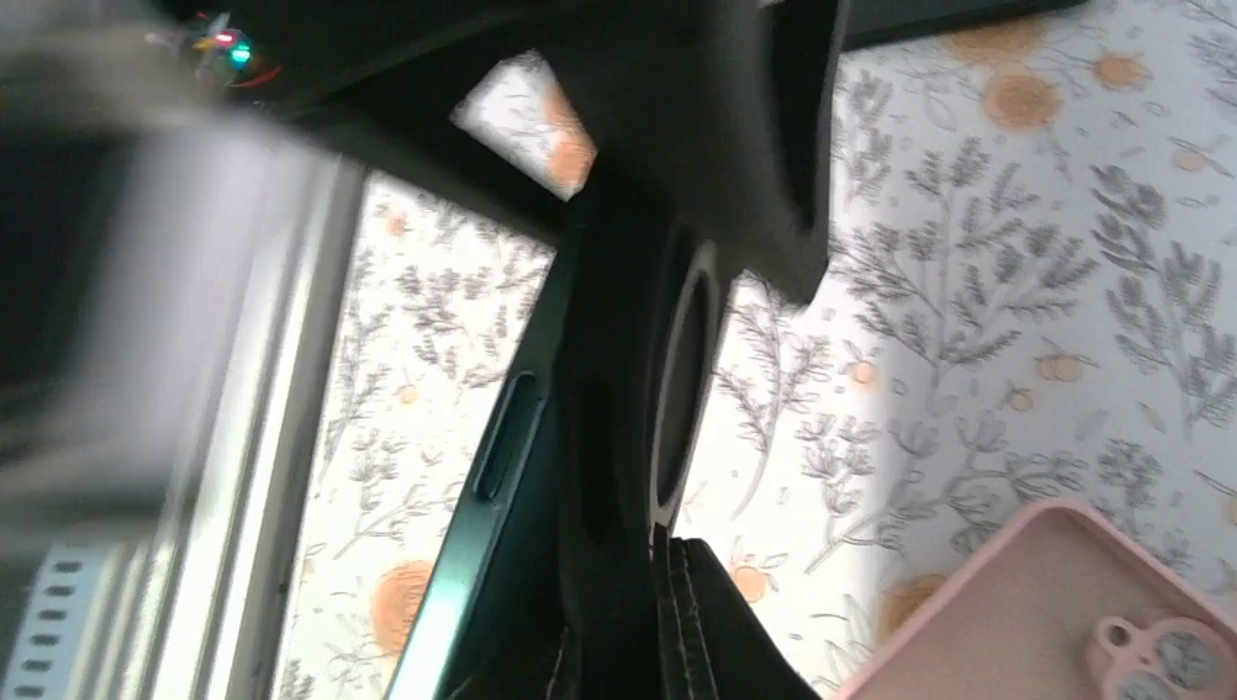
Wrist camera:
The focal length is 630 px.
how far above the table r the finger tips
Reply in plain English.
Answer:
The drop is 0.153 meters.
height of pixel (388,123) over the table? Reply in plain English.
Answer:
It's 0.188 meters up.
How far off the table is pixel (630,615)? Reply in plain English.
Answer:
It's 0.174 meters up.
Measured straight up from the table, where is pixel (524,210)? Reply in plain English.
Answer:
Its height is 0.164 meters.
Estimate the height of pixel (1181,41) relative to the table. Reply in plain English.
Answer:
Its height is 0.000 meters.
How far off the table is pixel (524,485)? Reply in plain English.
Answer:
Its height is 0.180 meters.
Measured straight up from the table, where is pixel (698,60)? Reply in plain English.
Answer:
Its height is 0.206 meters.
